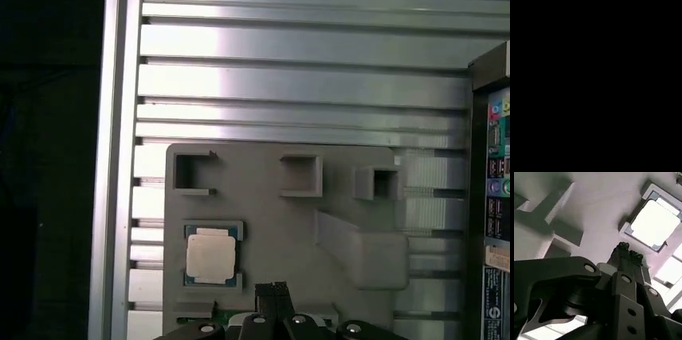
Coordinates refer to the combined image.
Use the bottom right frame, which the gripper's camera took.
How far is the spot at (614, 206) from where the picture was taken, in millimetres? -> 281 mm
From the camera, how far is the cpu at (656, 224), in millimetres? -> 271 mm
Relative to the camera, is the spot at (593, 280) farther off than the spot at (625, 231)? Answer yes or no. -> no
